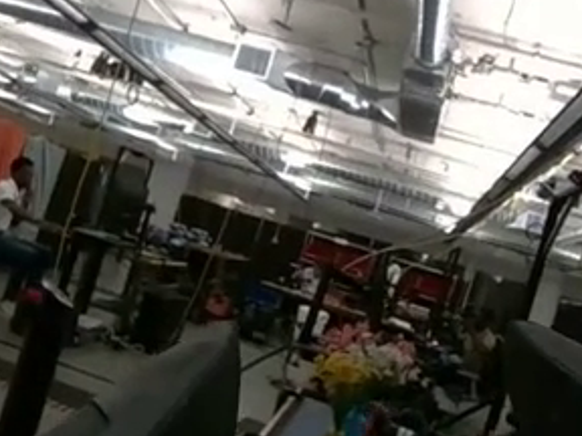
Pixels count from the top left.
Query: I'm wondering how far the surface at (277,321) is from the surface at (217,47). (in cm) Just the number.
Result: 249
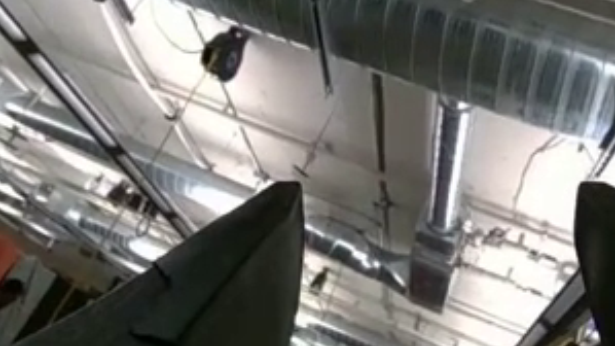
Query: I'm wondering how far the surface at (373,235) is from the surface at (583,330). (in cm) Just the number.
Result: 256
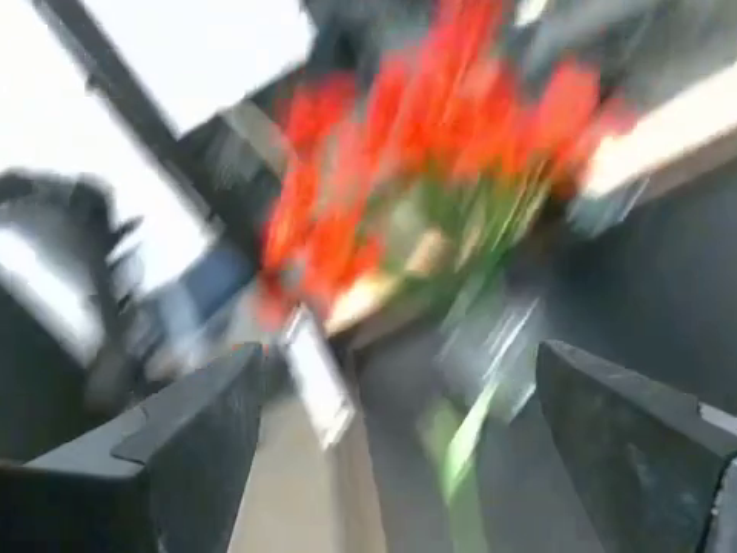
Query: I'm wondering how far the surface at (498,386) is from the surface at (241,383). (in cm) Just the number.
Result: 48
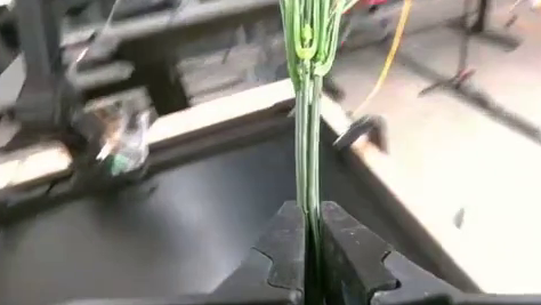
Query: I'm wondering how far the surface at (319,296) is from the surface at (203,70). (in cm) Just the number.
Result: 321
